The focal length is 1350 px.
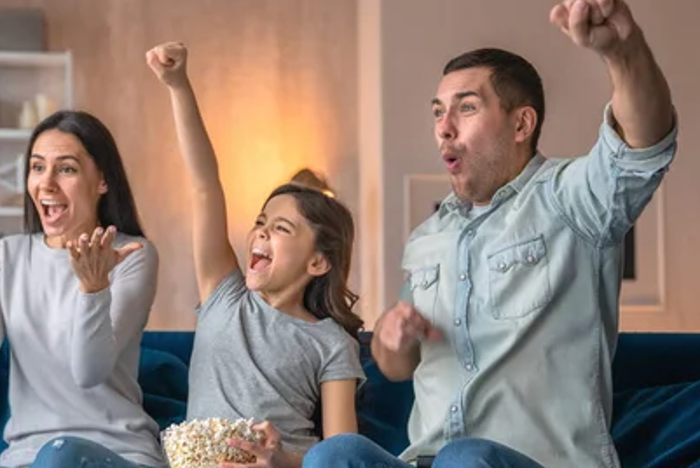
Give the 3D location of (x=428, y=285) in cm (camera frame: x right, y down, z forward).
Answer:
(13, 9, 229)

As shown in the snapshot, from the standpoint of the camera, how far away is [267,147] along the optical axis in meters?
6.23

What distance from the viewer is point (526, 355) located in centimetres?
215

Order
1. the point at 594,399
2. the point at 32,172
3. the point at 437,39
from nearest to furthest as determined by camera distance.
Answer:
the point at 594,399 < the point at 32,172 < the point at 437,39

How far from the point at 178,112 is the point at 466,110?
54 centimetres

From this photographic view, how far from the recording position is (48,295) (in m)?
2.53

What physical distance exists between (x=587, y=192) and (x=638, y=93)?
261mm

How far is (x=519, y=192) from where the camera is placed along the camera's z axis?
2.26m

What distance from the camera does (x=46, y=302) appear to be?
2526 millimetres

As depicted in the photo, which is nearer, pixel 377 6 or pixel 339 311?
pixel 339 311

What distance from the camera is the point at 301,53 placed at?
6321 millimetres

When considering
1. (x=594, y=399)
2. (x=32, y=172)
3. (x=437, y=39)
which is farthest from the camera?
(x=437, y=39)

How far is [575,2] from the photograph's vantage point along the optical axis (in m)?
1.75

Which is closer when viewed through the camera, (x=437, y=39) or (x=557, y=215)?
(x=557, y=215)

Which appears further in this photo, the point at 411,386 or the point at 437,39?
the point at 437,39

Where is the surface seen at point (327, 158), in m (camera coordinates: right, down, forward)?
(-0.11, -0.35, 6.27)

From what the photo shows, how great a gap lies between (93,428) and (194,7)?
13.5 feet

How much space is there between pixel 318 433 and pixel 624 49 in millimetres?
958

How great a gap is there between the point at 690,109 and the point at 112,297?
13.0 ft

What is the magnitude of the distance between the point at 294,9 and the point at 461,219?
4146mm

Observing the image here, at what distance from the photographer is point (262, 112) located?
627 cm

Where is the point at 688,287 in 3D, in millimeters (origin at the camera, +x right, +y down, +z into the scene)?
(1445, 228, 5843)

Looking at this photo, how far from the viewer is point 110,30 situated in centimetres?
611
